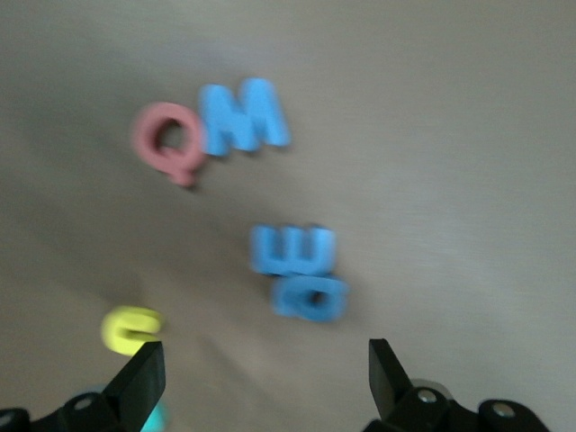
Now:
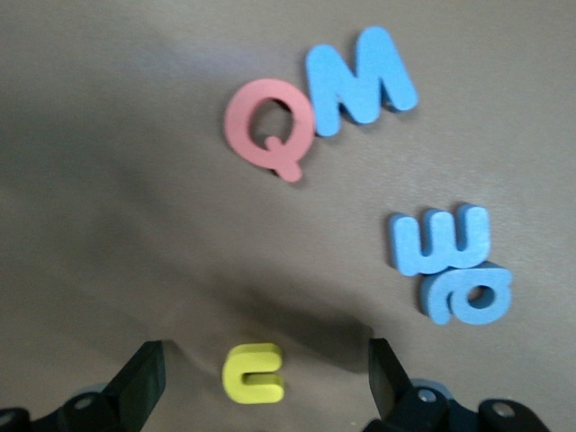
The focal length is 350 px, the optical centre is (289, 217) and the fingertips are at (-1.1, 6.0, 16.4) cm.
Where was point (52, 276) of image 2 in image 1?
out of view
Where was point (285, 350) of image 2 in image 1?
[165, 318]
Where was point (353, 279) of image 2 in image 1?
[222, 269]
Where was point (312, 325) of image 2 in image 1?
[188, 301]
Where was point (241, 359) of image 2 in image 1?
[127, 318]
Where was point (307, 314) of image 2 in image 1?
[185, 292]
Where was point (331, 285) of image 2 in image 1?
[205, 271]
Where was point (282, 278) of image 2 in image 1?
[168, 260]
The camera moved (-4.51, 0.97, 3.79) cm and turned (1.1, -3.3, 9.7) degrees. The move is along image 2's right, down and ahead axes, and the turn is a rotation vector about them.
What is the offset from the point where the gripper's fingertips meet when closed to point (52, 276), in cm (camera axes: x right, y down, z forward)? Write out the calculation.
In image 1: out of view, so can't triangulate
Depth: about 14.4 cm
Right of the camera: about -9.9 cm
Down from the camera: about 2.5 cm
Offset = (right, down, depth) - fingertips = (-9.9, 2.5, 14.4) - (-1.1, 6.0, 16.4) = (-8.8, -3.5, -2.0) cm
Would the fingertips close on that exact spot? no
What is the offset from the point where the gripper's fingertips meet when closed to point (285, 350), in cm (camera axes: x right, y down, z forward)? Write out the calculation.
In image 1: (165, 318)
Lens distortion: small
Corrected for the turn = (165, 318) rotated by (-1.1, 3.3, -9.7) degrees = (205, 341)
Parallax in x = 205 - 285 = -80 px
Pixels from centre = 205 - 289 = -84 px
Depth = (focal length * move right - pixels from centre * move ahead) / parallax = (350 * (-4.51) - (-84) * 3.79) / (-80) = (-1578.5 - (-318.36)) / (-80) = -1260.14 / (-80) = 15.8 cm
Right of the camera = (x - centre x) * depth / focal length = (285 - 289) * 15.8 / 350 = -0.2 cm
Down from the camera = (y - centre y) * depth / focal length = (350 - 217) * 15.8 / 350 = 6.0 cm
Offset = (right, down, depth) - fingertips = (-0.2, 6.0, 15.8) - (-1.1, 6.0, 16.4) = (0.9, 0.0, -0.6) cm
Would the fingertips close on that exact spot? yes
